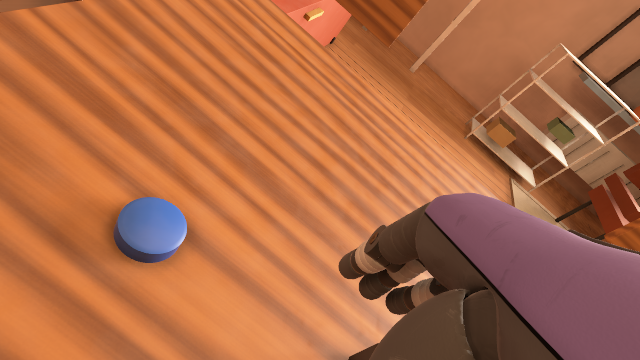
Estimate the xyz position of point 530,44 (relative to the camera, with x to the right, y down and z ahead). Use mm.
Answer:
(2026, -1304, 3539)

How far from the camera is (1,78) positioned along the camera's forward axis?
0.359 meters

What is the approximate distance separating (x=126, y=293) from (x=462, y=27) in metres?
4.044

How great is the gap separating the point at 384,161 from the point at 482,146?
305.6cm

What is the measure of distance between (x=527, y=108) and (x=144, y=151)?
4.231 m

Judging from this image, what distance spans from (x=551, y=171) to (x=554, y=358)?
476.7cm

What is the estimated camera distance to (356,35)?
128.40 inches

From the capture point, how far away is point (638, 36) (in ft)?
10.606

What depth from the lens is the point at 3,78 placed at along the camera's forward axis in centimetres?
36.0

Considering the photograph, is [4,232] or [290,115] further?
[290,115]

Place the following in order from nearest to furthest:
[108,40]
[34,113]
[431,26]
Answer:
1. [34,113]
2. [108,40]
3. [431,26]

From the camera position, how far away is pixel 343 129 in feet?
2.195

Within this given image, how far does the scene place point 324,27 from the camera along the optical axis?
220.1 centimetres

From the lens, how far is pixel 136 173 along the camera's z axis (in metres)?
0.380

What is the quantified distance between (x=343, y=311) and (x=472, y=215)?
355 millimetres

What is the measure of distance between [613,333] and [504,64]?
4248 millimetres

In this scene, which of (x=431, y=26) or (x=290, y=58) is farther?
(x=431, y=26)

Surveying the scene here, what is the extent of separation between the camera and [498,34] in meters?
3.587

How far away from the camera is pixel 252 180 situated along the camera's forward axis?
0.467 metres

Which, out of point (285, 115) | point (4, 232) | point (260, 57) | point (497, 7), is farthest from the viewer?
point (497, 7)

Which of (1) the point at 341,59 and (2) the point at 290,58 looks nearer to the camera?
(2) the point at 290,58

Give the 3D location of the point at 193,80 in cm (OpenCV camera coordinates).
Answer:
(-17.8, -14.0, 51.7)

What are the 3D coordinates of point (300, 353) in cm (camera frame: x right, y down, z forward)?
(-1.9, 17.2, 36.4)
